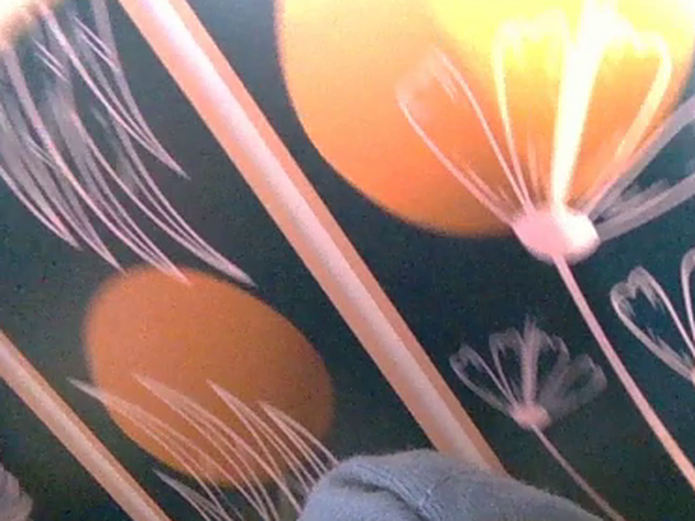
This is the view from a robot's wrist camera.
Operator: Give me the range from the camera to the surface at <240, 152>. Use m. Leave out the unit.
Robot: 0.55
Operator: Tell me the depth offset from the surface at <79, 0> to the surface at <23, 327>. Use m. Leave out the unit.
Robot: 0.16
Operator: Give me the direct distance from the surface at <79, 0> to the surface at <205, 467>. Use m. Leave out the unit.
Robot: 0.41
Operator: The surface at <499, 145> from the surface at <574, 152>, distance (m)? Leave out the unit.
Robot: 0.05
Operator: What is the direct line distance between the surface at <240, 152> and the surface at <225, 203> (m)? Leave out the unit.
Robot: 0.04
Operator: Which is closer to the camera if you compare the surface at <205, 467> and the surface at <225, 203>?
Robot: surface at <225, 203>
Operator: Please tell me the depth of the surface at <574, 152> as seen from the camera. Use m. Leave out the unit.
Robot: 0.47
